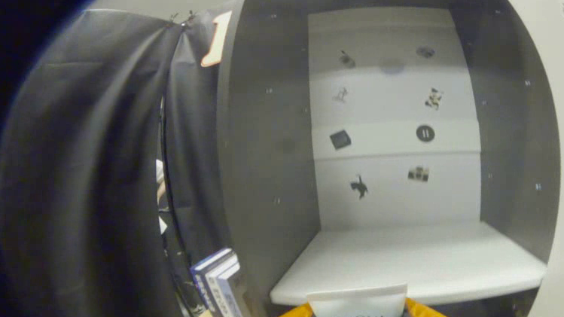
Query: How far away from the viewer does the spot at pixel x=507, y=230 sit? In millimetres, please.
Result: 252 mm
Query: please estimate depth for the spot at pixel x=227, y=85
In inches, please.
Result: 9.1 in
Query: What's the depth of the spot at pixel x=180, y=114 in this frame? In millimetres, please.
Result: 771 mm
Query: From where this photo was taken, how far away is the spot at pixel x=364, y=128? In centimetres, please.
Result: 47.5 cm
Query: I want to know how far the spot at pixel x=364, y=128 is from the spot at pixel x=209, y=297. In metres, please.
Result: 0.551 m
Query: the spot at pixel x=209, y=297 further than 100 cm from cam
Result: no
